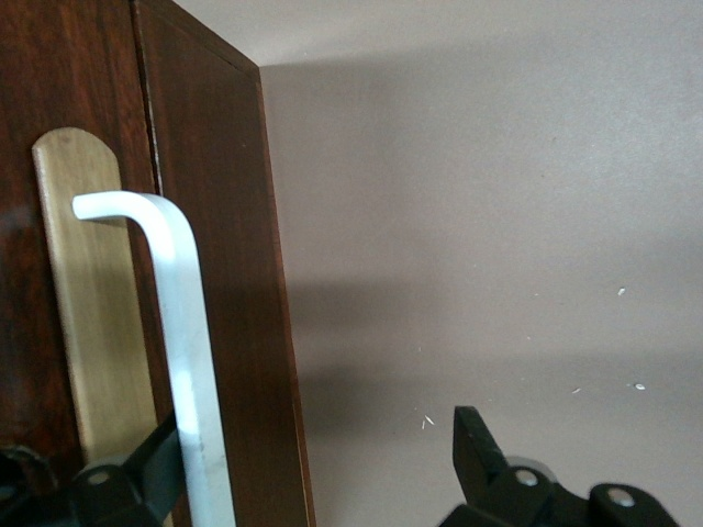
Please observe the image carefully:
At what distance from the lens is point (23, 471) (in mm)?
110

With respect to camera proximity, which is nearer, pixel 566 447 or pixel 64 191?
pixel 64 191

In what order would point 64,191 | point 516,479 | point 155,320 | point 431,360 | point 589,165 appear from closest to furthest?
point 516,479, point 64,191, point 155,320, point 589,165, point 431,360

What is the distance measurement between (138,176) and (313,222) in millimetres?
128

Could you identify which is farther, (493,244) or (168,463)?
(493,244)

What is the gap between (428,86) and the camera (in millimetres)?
247

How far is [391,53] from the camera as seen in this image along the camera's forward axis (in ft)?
0.82

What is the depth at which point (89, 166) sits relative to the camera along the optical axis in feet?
0.44

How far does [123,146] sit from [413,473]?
24.7 cm

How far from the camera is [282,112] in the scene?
0.889ft

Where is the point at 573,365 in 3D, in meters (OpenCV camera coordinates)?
(0.126, 0.056, 0.243)

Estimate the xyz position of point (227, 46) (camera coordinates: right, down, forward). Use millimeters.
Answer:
(-71, -123, 235)

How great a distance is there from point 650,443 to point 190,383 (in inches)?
9.91

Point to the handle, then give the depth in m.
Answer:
(181, 329), 0.120 m

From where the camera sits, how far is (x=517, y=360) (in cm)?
25.1

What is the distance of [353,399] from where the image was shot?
280 mm

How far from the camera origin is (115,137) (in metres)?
0.15

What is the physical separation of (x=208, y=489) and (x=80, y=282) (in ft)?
0.24
